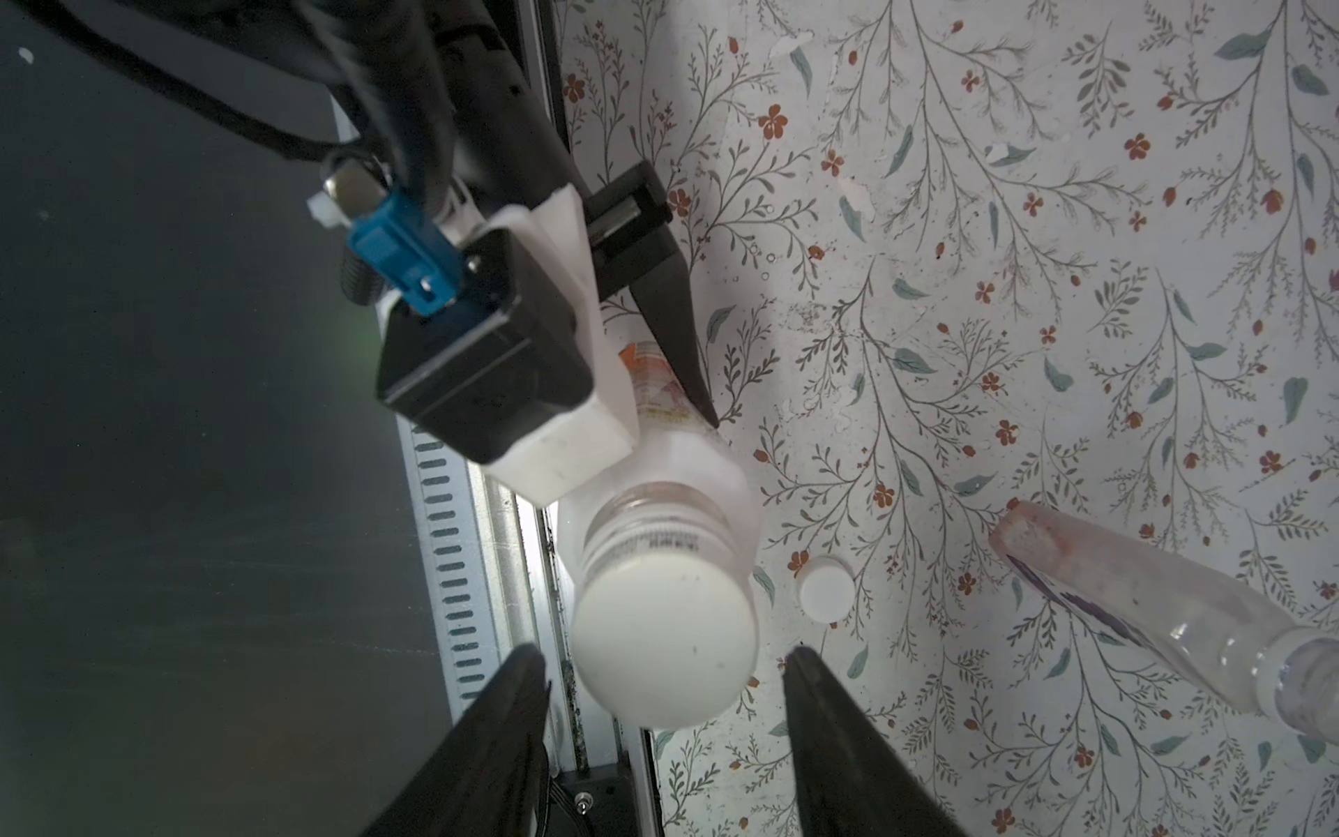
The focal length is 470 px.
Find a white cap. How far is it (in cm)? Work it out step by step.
Pixel: (825, 579)
Edges: (826, 556), (826, 623)
Apparent size = 623 - 556 = 67 px
Physical size: about 4.4 cm
Depth = focal length * physical size / apparent size = 470 * 4.4 / 67 = 30.9 cm
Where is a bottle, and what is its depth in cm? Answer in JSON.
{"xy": [1090, 573], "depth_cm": 26.0}
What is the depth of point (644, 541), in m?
0.096
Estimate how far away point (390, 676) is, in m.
0.329
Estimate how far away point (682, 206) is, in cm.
30.7
